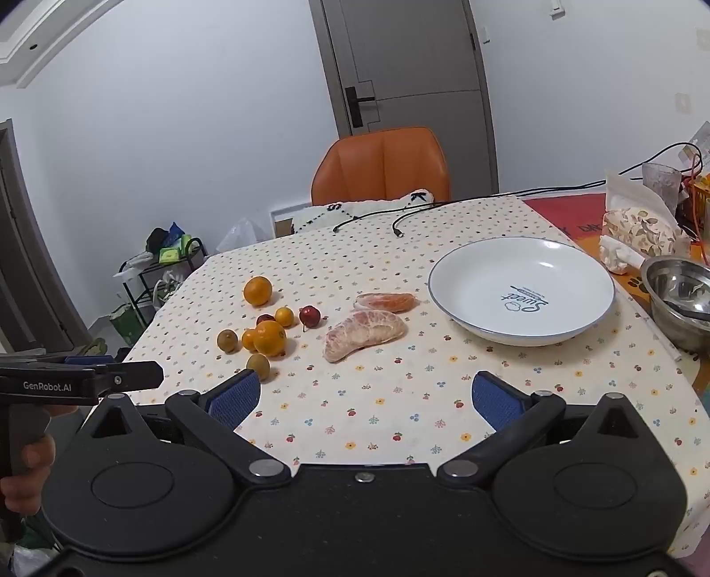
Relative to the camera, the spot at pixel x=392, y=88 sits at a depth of 158 cm.
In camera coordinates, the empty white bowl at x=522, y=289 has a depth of 36 cm.
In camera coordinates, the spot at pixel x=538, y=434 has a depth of 7 cm.
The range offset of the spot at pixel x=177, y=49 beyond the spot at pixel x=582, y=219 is 82 cm.
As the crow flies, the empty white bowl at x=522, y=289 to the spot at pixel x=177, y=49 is 219 cm.
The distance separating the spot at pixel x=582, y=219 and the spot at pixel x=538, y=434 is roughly 61 cm.
